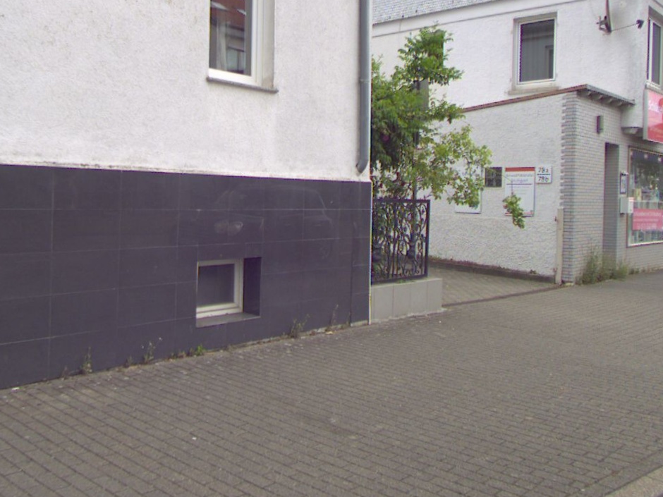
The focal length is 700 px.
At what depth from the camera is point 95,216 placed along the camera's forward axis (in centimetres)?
505

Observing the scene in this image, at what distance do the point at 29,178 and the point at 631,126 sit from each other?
13.7 m

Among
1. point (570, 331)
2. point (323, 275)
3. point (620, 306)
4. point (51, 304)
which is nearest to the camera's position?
point (51, 304)

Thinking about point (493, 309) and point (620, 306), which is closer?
point (493, 309)

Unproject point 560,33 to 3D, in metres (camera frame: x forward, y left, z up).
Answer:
(15.95, -4.88, 4.51)

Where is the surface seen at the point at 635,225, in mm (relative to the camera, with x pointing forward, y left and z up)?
(15970, -6262, 509)

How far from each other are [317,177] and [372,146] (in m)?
1.06

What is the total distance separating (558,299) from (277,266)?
5.73 metres

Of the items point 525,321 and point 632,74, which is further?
point 632,74

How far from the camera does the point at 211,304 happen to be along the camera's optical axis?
256 inches

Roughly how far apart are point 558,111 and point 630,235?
3755 mm

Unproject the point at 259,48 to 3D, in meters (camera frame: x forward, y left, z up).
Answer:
(6.68, 0.70, 1.87)

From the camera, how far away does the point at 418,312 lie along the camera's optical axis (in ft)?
29.5

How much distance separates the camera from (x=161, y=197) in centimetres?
556

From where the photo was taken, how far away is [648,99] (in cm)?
1559

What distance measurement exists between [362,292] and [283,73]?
256 cm

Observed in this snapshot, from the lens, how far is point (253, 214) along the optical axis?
21.2 feet

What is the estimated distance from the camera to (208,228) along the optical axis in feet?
19.7

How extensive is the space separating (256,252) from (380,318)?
2338 mm

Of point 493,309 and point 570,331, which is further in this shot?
point 493,309

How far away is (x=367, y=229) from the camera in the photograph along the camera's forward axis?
9.68 meters

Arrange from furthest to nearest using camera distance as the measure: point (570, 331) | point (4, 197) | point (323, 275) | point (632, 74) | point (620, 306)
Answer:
point (632, 74) → point (620, 306) → point (570, 331) → point (323, 275) → point (4, 197)

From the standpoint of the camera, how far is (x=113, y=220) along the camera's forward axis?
5199 millimetres
